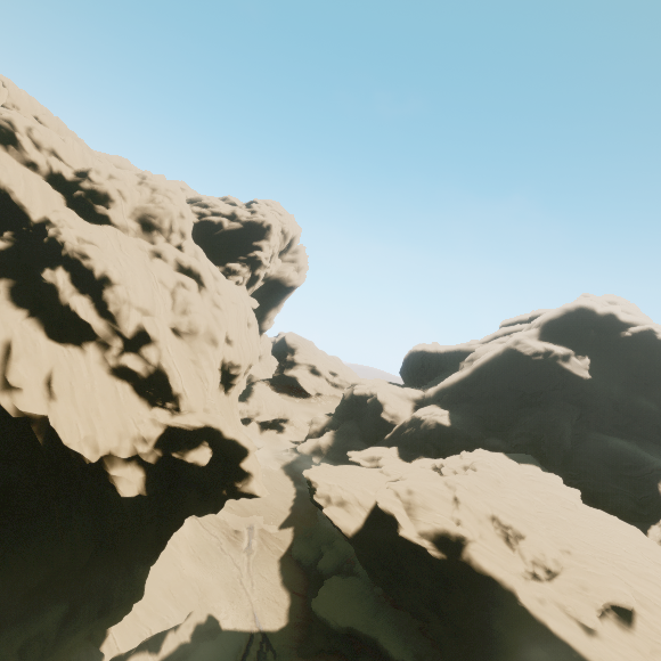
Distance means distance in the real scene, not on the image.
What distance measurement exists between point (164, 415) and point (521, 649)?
32.2 metres

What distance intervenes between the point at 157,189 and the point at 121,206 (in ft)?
20.3

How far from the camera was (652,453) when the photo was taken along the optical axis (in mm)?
52522

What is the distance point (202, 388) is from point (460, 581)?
27.4 metres

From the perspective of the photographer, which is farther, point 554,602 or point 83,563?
point 554,602

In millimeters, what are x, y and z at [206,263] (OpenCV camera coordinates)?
(-13839, -7498, 41266)

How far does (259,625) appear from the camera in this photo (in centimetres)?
4063

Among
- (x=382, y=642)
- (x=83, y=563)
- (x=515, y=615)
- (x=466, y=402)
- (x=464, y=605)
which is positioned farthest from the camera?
(x=466, y=402)

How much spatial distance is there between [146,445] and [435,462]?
121 feet

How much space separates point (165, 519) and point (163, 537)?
1415mm

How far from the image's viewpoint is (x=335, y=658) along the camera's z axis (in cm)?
3689

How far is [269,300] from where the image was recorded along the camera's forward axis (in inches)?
2864

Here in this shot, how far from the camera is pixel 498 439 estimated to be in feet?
187

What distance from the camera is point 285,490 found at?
62.6 meters

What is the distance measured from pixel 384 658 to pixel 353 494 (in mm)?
15278

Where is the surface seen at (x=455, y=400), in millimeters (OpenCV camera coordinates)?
(23257, 13004, 67260)

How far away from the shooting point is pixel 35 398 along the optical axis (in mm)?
24336

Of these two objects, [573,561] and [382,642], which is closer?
[573,561]

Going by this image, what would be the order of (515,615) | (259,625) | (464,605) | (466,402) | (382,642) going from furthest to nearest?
(466,402)
(259,625)
(382,642)
(464,605)
(515,615)

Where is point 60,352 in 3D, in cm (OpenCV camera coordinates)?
(-2002, 165, 2748)

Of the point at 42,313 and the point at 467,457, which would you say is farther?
the point at 467,457

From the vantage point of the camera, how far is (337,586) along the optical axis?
41.6m

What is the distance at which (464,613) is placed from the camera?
1172 inches
